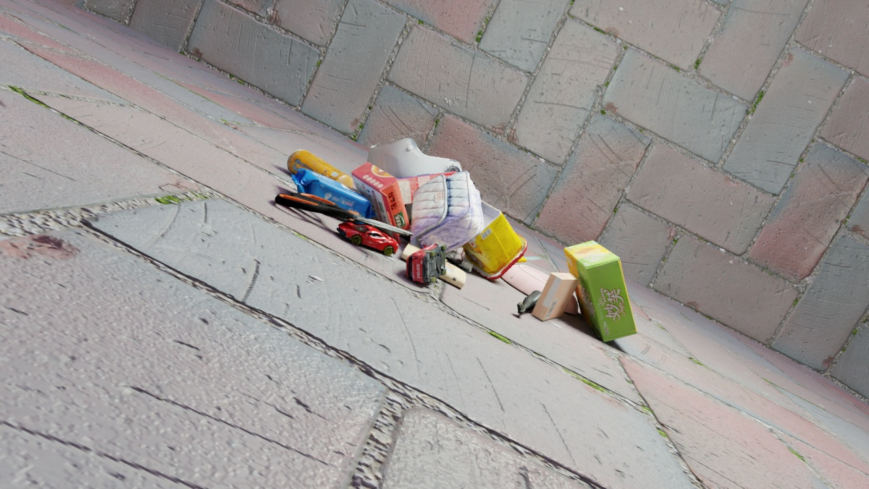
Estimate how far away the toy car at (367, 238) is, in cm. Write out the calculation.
Opposite edges: (337, 226), (398, 248)
True size ≈ 10.4 cm
Size in the image = √((398 - 337)² + (248 - 226)²) = 65 px
Focal length ≈ 620 px
Distance from the camera = focal length · true size / size in the image = 620 · 10.4 / 65 = 99.2 cm
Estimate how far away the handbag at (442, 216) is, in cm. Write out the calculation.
Opposite edges: (446, 175), (446, 252)
True size ≈ 14.6 cm
Size in the image = 252 - 175 = 77 px
Distance from the camera = focal length · true size / size in the image = 620 · 14.6 / 77 = 117.6 cm
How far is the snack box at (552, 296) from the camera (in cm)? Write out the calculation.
Opposite edges: (568, 272), (546, 320)
True size ≈ 9.9 cm
Size in the image = √((568 - 546)² + (320 - 272)²) = 53 px
Distance from the camera = focal length · true size / size in the image = 620 · 9.9 / 53 = 115.8 cm
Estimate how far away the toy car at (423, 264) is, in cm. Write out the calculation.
Opposite edges: (426, 247), (426, 285)
True size ≈ 5.9 cm
Size in the image = 285 - 247 = 38 px
Distance from the camera = focal length · true size / size in the image = 620 · 5.9 / 38 = 96.3 cm
